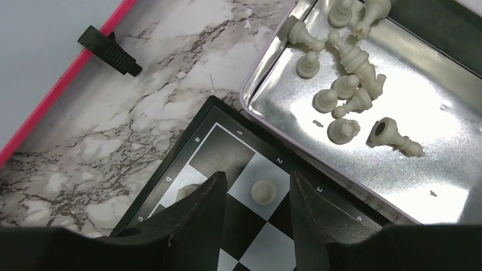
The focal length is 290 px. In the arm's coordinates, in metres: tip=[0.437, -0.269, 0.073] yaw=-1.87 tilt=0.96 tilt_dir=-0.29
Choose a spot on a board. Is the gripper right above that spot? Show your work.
Board: at (222, 144)
Going straight down, the gripper lands at: (260, 175)
Error right in the picture ≈ -0.024 m
Error up in the picture ≈ 0.020 m
Picture right, in the arm's axes = (cos(yaw), sin(yaw)) = (cos(-1.87), sin(-1.87)) = (-0.295, -0.956)
Picture up, in the arm's axes = (-sin(yaw), cos(yaw)) = (0.956, -0.295)
Move = error right × picture right + error up × picture up = -0.024 × (-0.295, -0.956) + 0.020 × (0.956, -0.295) = (0.026, 0.017) m
New position = tip + move = (0.437, -0.269) + (0.026, 0.017) = (0.463, -0.252) m
Distance to move = √(0.026² + 0.017²) = 0.031 m
Lined up (within 0.02 m)? 0.031 ≥ 0.02, so no
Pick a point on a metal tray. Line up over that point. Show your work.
Metal tray: at (481, 133)
Going straight down, the gripper lands at: (260, 175)
Error right in the picture ≈ 0.154 m
Error up in the picture ≈ 0.029 m
Picture right, in the arm's axes = (cos(yaw), sin(yaw)) = (cos(-1.87), sin(-1.87)) = (-0.295, -0.956)
Picture up, in the arm's axes = (-sin(yaw), cos(yaw)) = (0.956, -0.295)
Move = error right × picture right + error up × picture up = 0.154 × (-0.295, -0.956) + 0.029 × (0.956, -0.295) = (-0.018, -0.156) m
New position = tip + move = (0.437, -0.269) + (-0.018, -0.156) = (0.419, -0.425) m
Distance to move = √((-0.018)² + (-0.156)²) = 0.157 m
Lined up before moving (within 0.02 m)? 0.157 ≥ 0.02, so no
